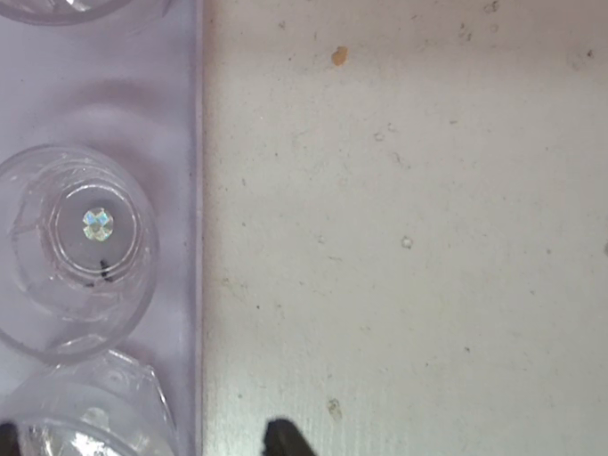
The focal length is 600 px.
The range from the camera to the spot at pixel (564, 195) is 0.28 meters.
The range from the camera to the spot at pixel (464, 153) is 0.27 meters.
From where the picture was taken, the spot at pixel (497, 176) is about 0.27 meters away.
